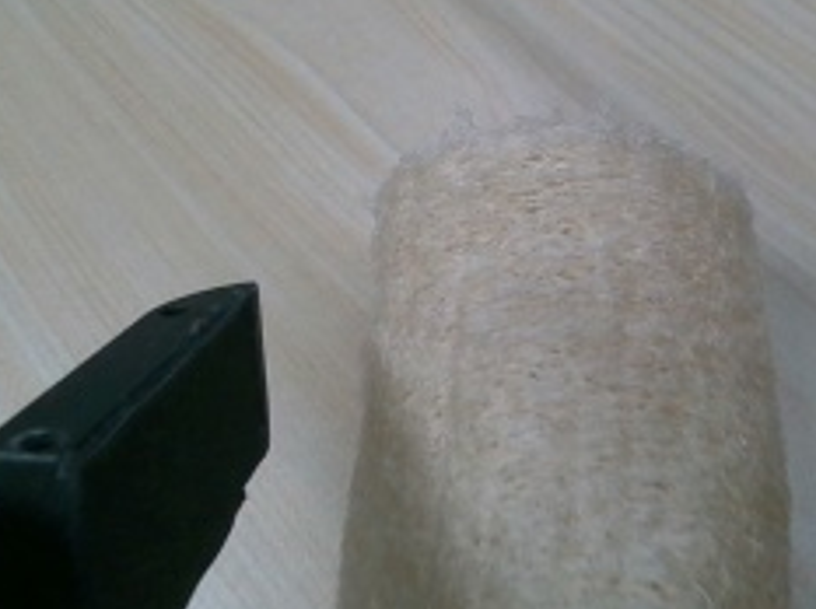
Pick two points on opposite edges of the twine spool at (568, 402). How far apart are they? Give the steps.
True size ≈ 5.6 cm
Endpoints: (369, 402), (772, 402)
Size in the image = 772 - 369 = 403 px
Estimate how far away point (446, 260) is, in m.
0.106
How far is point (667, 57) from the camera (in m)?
0.191
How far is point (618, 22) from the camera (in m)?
0.197
